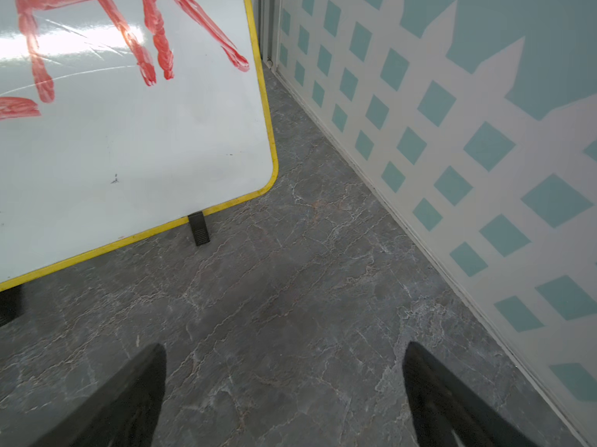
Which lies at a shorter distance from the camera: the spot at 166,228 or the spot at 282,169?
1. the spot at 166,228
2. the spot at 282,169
1.
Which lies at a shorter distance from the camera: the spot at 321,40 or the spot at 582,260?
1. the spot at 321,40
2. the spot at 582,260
2.
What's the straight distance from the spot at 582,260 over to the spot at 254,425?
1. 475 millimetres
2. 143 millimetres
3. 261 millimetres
3.
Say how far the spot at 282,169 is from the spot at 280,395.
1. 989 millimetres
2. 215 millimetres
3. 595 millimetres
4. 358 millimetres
2.
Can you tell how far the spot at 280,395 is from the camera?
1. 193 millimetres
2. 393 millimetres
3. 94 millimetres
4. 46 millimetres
1.
